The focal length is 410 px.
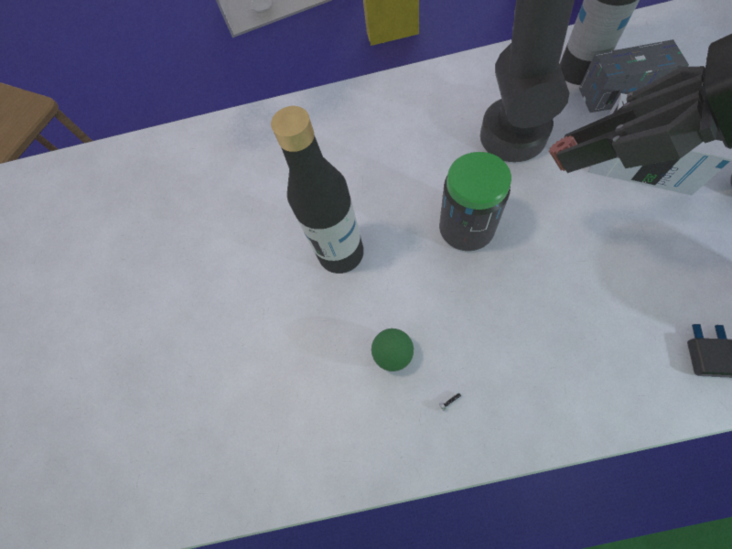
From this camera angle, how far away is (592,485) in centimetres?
113.2

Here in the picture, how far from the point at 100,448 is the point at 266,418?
194mm

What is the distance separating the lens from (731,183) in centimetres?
48.1

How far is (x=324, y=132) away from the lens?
1.967 ft

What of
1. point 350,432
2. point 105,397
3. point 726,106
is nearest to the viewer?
point 726,106

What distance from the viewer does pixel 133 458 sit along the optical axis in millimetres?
450

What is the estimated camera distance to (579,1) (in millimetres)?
1856

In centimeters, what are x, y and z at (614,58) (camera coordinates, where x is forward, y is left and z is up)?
(51.8, -31.8, 27.7)

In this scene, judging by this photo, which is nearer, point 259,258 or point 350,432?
point 350,432

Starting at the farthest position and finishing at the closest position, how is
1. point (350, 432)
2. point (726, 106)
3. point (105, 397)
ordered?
1. point (105, 397)
2. point (350, 432)
3. point (726, 106)

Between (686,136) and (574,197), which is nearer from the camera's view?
(686,136)

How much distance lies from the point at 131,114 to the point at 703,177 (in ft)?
7.074

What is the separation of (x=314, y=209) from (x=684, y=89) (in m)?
0.298

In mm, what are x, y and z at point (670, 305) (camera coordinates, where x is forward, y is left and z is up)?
(450, -338, -34)

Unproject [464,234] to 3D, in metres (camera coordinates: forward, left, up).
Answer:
(0.459, -0.112, 0.045)

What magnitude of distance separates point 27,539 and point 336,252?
0.447 metres

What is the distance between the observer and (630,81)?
0.516 meters

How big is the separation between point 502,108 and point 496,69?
46 millimetres

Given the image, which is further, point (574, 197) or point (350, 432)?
point (574, 197)

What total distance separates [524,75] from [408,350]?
321 mm

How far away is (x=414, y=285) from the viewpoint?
0.492 metres

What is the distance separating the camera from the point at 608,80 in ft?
1.675

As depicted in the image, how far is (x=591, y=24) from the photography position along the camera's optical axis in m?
0.505
